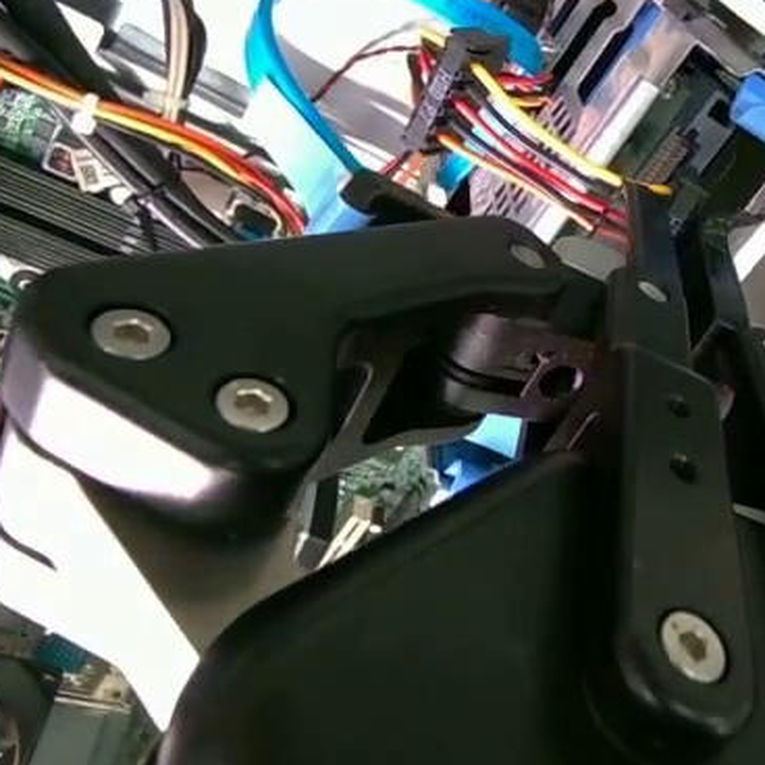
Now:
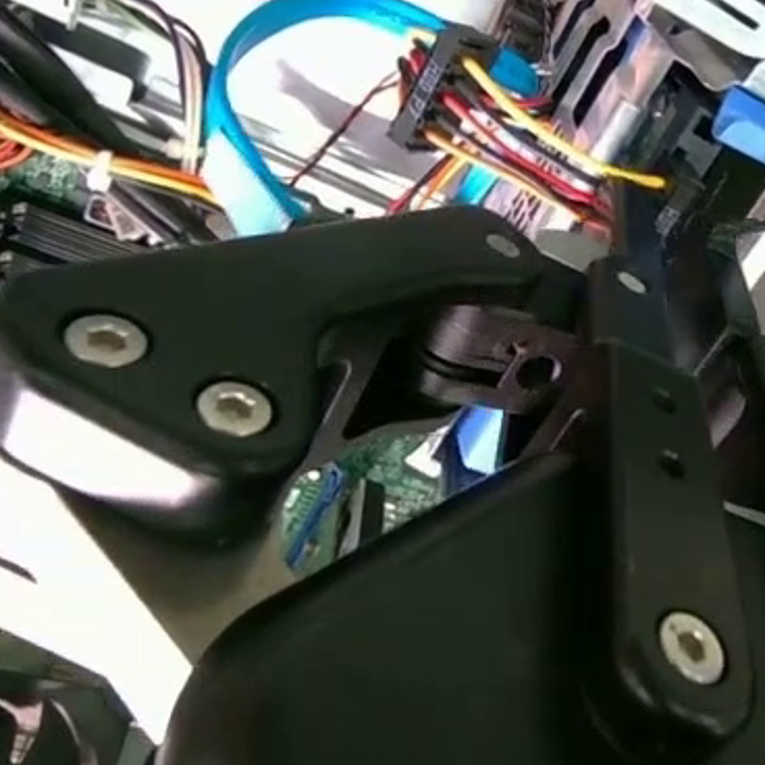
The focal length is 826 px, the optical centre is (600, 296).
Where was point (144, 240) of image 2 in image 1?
[107, 192]
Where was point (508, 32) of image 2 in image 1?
[505, 7]
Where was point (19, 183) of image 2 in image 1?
out of view
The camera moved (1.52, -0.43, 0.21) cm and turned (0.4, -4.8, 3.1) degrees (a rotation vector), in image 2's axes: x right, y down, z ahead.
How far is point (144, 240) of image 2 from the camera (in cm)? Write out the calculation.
Same point in image 1: (107, 192)
Lens distortion: small
Without the rotation = (107, 192) rotated by (-0.4, 4.8, -3.1) degrees = (192, 226)
Parallax in x = 192 - 144 = 48 px
Pixels from centre = 192 - 600 = -408 px
Depth = (focal length × move right - pixels from centre × move ahead) / parallax = (826 × 1.52 - (-408) × 0.21) / 48 = (1255.52 - (-85.68)) / 48 = 1341.2 / 48 = 27.9 cm
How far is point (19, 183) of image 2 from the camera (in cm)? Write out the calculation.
Same point in image 1: out of view, so can't triangulate
Depth ≈ 27.9 cm
